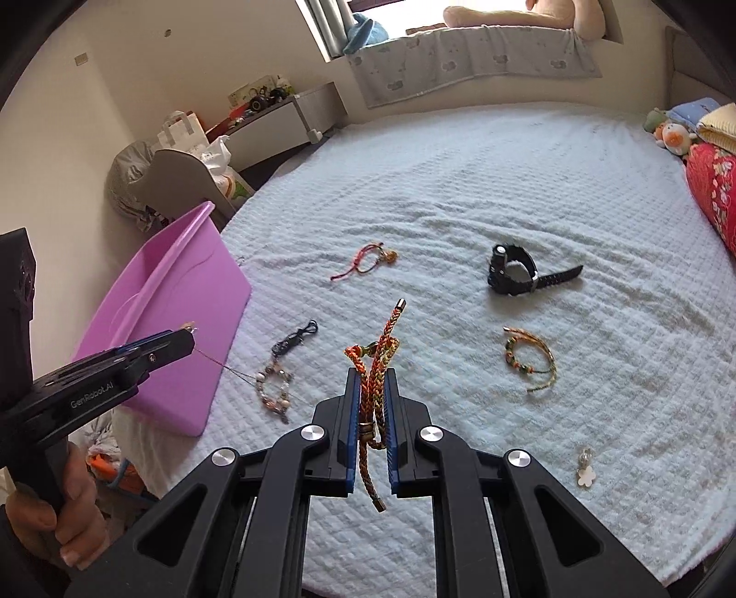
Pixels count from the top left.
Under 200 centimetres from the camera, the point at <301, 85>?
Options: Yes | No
Yes
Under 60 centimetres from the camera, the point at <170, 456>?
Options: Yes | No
Yes
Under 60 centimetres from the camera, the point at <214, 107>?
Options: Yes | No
No
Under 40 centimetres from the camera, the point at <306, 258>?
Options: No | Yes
No
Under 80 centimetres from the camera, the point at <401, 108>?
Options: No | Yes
No
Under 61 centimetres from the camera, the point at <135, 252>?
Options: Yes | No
No
